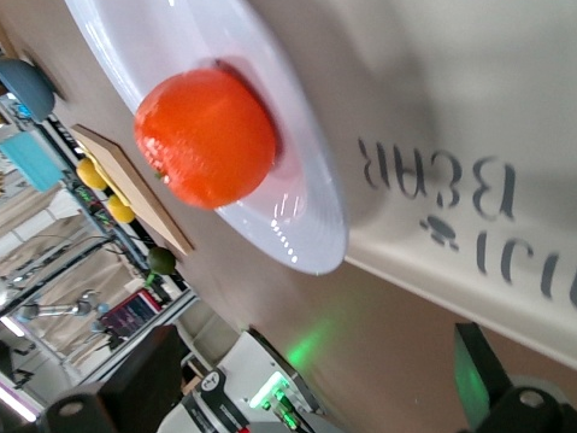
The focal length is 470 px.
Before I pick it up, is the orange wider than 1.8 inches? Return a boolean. True
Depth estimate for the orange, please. Roughly 8.9 inches.
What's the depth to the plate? Roughly 10.1 inches.
